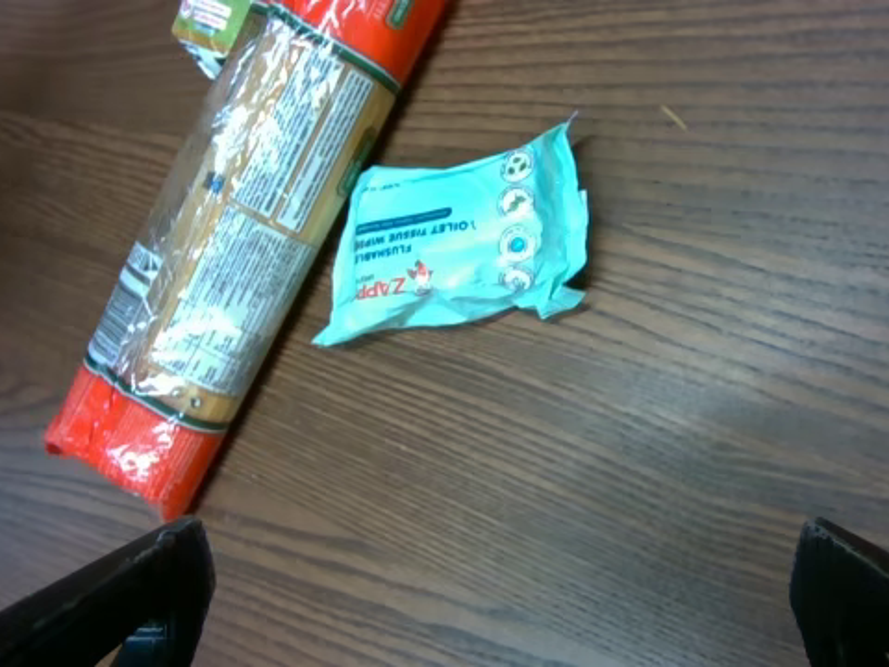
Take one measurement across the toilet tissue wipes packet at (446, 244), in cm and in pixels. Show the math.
Real size ≈ 6.3 cm
Endpoints: (437, 169), (456, 323)
Apparent size = √((456 − 437)² + (323 − 169)²) = 155 px
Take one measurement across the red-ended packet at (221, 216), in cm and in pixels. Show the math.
Real size ≈ 7.3 cm
Endpoints: (163, 187), (310, 262)
Apparent size = √((310 − 163)² + (262 − 187)²) = 165 px
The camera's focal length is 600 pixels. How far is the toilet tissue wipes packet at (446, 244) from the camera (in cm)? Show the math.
Distance from the camera = focal length × real size / apparent size = 600 × 6.3 / 155 = 24.4 cm
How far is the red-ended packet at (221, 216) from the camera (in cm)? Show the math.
Distance from the camera = focal length × real size / apparent size = 600 × 7.3 / 165 = 26.5 cm
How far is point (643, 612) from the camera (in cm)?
22.5
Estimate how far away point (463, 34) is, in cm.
28.2
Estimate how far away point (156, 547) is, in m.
0.081
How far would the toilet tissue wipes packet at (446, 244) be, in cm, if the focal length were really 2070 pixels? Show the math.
Distance from the camera = focal length × real size / apparent size = 2070 × 6.3 / 155 = 84.1 cm
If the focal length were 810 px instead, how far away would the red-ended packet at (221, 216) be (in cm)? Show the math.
Distance from the camera = focal length × real size / apparent size = 810 × 7.3 / 165 = 35.8 cm
